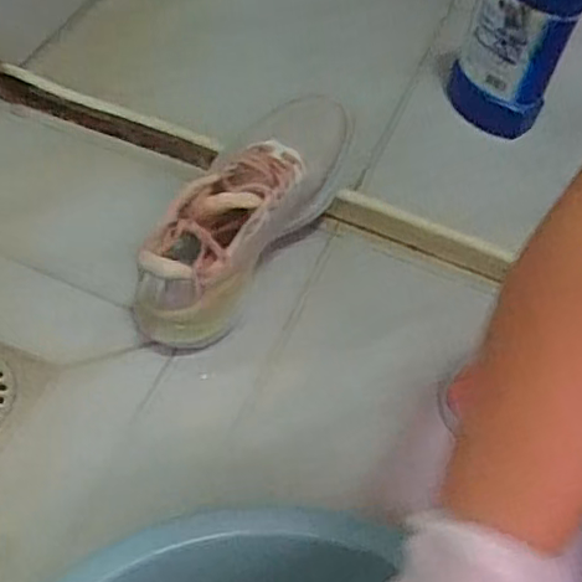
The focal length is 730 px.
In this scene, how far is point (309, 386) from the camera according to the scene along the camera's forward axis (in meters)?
0.59

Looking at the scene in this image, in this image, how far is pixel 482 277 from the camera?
0.63 meters

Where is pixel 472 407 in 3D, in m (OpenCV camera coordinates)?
(0.075, 0.048, 0.308)

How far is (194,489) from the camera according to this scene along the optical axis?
1.769 feet

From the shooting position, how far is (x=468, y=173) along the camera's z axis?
76.2cm

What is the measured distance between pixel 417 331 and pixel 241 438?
173 millimetres

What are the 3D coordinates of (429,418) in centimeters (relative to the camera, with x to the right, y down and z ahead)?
(10.6, 9.7, 56.6)

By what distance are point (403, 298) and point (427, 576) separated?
376mm

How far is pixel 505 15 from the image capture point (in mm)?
673

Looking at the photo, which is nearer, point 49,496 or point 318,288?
point 49,496

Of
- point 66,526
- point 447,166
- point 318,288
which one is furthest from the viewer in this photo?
point 447,166

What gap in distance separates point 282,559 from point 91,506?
0.19 meters

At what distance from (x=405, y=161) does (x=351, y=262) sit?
15.7cm

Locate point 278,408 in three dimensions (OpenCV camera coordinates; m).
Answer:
(-0.010, 0.092, 0.576)

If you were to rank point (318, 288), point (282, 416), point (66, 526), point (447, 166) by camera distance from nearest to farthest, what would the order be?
point (66, 526) < point (282, 416) < point (318, 288) < point (447, 166)

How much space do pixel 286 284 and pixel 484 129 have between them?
0.29m

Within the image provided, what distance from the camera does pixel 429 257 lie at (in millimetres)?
648

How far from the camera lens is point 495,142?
2.484ft

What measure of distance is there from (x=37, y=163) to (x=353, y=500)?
0.43m

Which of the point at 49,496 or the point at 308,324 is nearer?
the point at 49,496

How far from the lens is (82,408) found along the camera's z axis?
55.0 centimetres

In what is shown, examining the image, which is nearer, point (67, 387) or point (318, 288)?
point (67, 387)

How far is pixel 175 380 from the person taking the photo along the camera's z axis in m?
0.57
